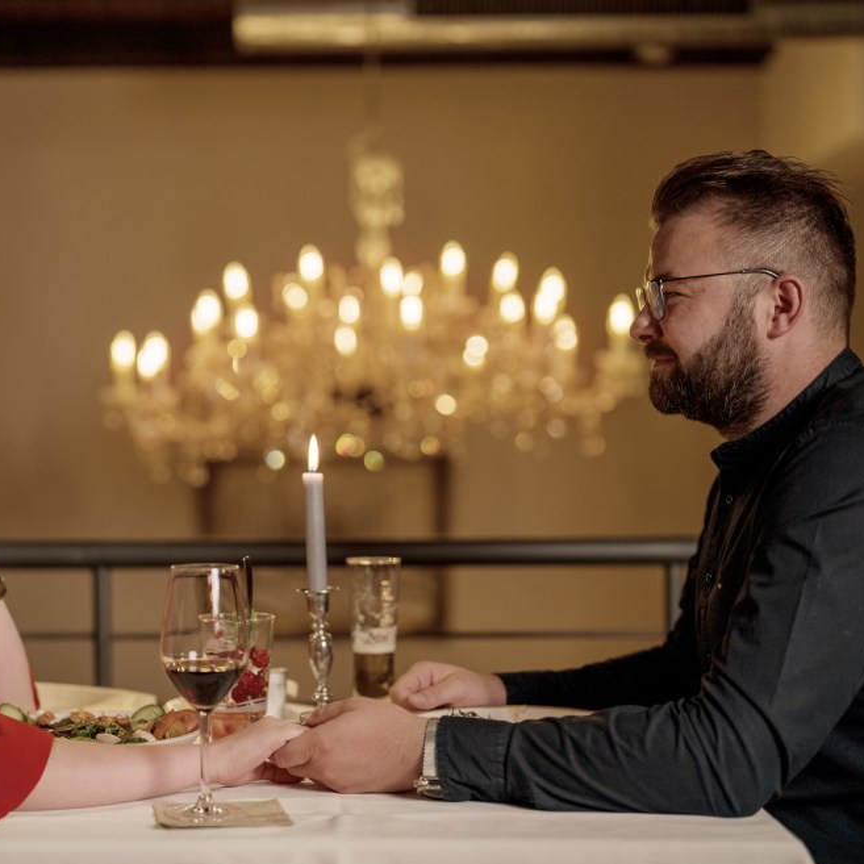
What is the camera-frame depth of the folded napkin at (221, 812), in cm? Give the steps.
Edges: (153, 815), (288, 813)
Actual size parallel to the image plane ≈ 13.3 cm
Size in the image = sqrt((288 - 153)^2 + (815 - 813)^2) = 135 px
Focal length ≈ 1290 px
Distance from the camera = focal length * actual size / size in the image = 1290 * 13.3 / 135 = 127.1 cm
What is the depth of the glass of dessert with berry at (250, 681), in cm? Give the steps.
Edges: (268, 612), (220, 738)
Actual size parallel to the image plane ≈ 16.6 cm
Size in the image = sqrt((268 - 220)^2 + (738 - 612)^2) = 135 px
Distance from the camera = focal length * actual size / size in the image = 1290 * 16.6 / 135 = 158.6 cm
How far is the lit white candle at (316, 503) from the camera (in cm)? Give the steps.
Edges: (311, 436), (317, 592)
Actual size parallel to the image plane ≈ 20.0 cm
Size in the image = sqrt((317 - 311)^2 + (592 - 436)^2) = 156 px
Distance from the camera = focal length * actual size / size in the image = 1290 * 20.0 / 156 = 165.4 cm
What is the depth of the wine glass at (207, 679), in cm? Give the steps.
Edges: (202, 565), (197, 827)
Actual size parallel to the image plane ≈ 26.6 cm
Size in the image = sqrt((202 - 197)^2 + (827 - 565)^2) = 262 px
Distance from the camera = focal length * actual size / size in the image = 1290 * 26.6 / 262 = 131.0 cm
